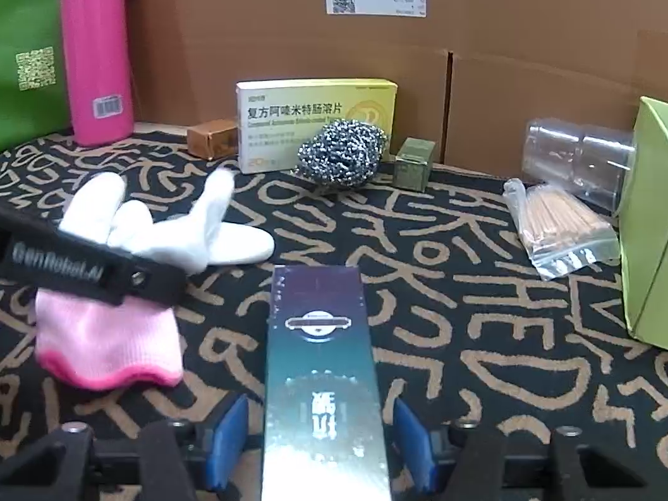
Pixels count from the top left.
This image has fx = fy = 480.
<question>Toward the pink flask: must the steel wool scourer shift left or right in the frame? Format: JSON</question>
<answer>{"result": "left"}</answer>
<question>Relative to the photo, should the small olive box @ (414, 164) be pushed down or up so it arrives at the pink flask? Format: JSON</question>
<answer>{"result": "up"}</answer>
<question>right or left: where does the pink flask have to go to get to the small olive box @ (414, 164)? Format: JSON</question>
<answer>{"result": "right"}</answer>
